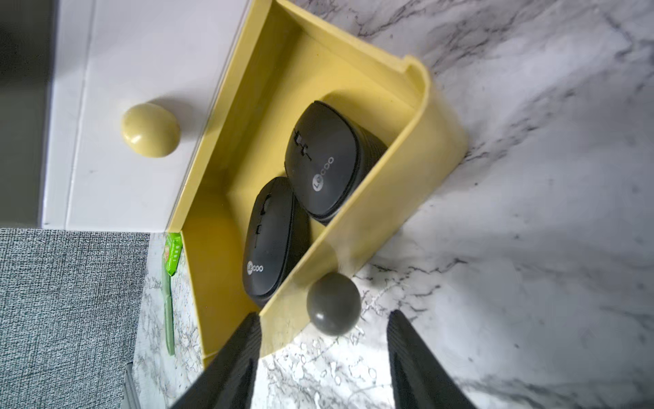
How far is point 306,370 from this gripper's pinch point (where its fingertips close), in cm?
9.7

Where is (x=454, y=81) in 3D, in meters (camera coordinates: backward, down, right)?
(-0.117, -0.056, 0.069)

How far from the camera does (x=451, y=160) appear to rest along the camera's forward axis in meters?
0.104

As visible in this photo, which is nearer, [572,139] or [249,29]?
[572,139]

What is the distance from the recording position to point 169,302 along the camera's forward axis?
395 millimetres

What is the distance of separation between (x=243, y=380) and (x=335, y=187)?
0.278ft

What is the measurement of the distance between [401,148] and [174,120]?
125 mm

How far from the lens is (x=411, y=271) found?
4.81 inches

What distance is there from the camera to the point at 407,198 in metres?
0.107

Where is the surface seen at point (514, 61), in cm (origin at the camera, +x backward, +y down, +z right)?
(-10.1, -5.6, 8.6)

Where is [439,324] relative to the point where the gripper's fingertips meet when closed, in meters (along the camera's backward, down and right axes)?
(-0.014, 0.005, 0.057)

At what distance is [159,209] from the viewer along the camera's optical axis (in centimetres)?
17.6

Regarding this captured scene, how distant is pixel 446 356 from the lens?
0.349 ft

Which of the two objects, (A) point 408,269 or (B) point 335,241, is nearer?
(B) point 335,241

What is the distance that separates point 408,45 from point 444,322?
144 mm

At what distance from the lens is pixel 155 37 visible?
0.372ft

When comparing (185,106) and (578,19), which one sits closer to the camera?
(578,19)

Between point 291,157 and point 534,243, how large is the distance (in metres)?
0.131

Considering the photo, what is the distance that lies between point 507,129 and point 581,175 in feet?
0.097

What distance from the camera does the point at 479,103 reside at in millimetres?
108

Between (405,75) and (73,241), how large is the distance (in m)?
0.763

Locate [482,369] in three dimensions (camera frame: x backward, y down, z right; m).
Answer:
(-0.096, 0.067, 0.069)

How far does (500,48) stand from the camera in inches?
4.13

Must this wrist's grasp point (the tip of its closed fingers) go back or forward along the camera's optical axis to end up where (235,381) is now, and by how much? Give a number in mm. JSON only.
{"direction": "back", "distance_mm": 20}

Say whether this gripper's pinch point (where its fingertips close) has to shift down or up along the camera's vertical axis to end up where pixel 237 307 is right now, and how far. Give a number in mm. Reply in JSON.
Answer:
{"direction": "down", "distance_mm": 31}
